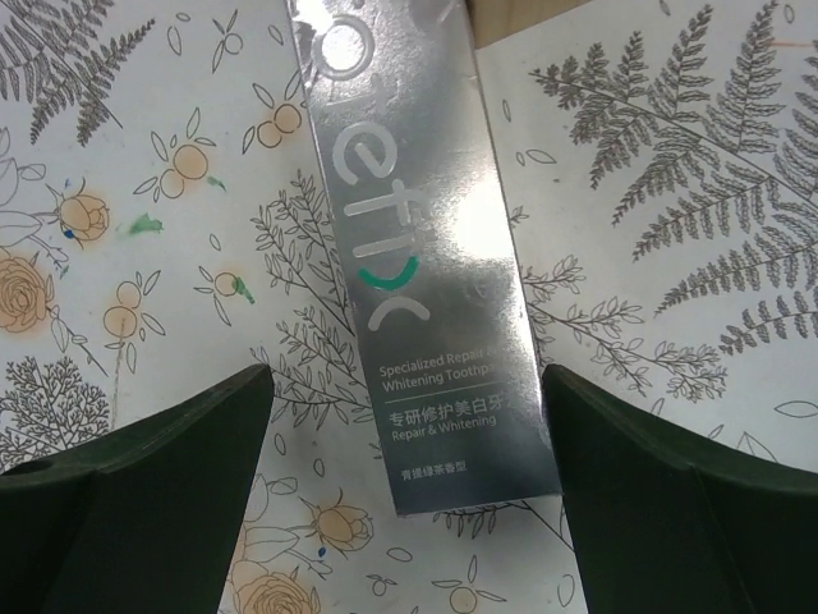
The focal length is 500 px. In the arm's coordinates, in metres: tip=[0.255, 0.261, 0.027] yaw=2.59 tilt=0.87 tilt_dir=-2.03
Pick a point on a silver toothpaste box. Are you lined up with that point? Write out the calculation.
Silver toothpaste box: at (387, 64)
Going straight down, the gripper lands at: (404, 377)
Error right in the picture: about -0.001 m
Error up in the picture: about 0.080 m
Picture right, in the arm's axes = (cos(yaw), sin(yaw)) = (cos(2.59), sin(2.59)) = (-0.852, 0.524)
Picture up, in the arm's axes = (-sin(yaw), cos(yaw)) = (-0.524, -0.852)
Move = error right * picture right + error up * picture up = -0.001 * (-0.852, 0.524) + 0.080 * (-0.524, -0.852) = (-0.041, -0.069) m
New position = tip + move = (0.255, 0.261) + (-0.041, -0.069) = (0.214, 0.192) m
Distance to move = sqrt((-0.041)^2 + (-0.069)^2) = 0.080 m
Lined up (within 0.02 m)? 0.080 >= 0.02, so no
